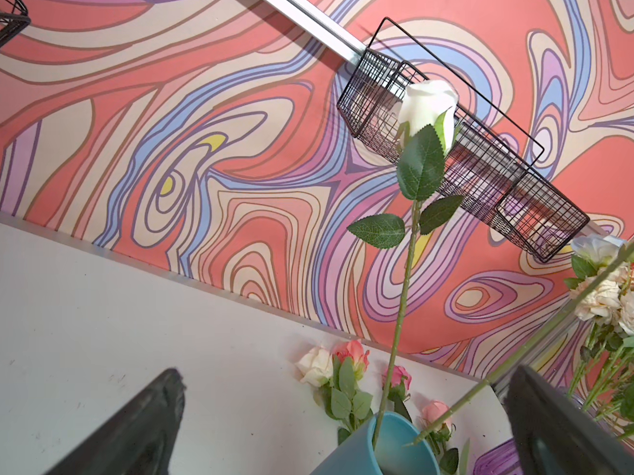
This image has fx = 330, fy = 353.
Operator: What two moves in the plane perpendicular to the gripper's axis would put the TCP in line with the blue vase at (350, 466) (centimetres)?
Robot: You'd move 0.8 centimetres to the right and 19.6 centimetres down.
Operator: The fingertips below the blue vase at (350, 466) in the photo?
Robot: No.
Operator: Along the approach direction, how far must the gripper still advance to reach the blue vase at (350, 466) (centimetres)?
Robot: Roughly 7.9 centimetres ahead of the tips.
